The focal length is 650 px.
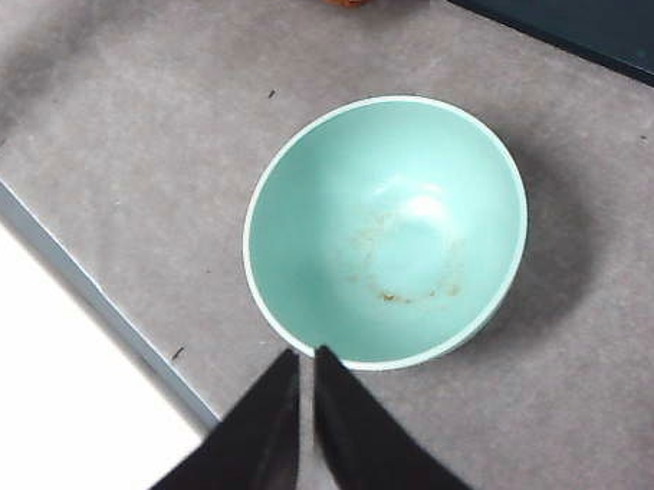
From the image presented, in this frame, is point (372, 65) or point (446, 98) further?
point (372, 65)

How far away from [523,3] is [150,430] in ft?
0.952

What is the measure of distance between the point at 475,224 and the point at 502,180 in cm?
3.7

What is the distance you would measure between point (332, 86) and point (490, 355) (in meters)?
0.172

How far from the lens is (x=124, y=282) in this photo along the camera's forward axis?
14.47 inches

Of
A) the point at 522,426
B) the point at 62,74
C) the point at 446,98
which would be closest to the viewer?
the point at 522,426

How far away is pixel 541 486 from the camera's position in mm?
265

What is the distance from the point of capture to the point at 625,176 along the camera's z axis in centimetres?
29.4

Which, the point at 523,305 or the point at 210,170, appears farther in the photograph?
the point at 210,170

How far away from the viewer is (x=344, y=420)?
9.3 cm

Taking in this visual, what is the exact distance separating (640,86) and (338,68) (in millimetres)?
155

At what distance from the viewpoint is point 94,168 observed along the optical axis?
0.406m

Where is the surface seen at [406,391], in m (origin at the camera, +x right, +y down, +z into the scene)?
(0.035, 0.066, 0.297)

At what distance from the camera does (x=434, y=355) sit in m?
0.239

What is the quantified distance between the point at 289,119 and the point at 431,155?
0.330ft

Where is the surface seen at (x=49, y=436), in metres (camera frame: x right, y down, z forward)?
(-0.148, 0.102, 0.348)

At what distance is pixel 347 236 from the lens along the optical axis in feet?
1.065

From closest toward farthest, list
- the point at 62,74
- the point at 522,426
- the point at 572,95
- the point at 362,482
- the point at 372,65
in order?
the point at 362,482
the point at 522,426
the point at 572,95
the point at 372,65
the point at 62,74

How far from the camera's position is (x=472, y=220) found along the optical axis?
30.0 cm

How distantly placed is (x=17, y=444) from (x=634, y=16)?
385 mm

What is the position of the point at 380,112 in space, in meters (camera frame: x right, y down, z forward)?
(0.024, -0.060, 0.291)

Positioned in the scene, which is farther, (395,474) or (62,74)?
(62,74)

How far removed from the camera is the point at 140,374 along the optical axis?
0.344 meters
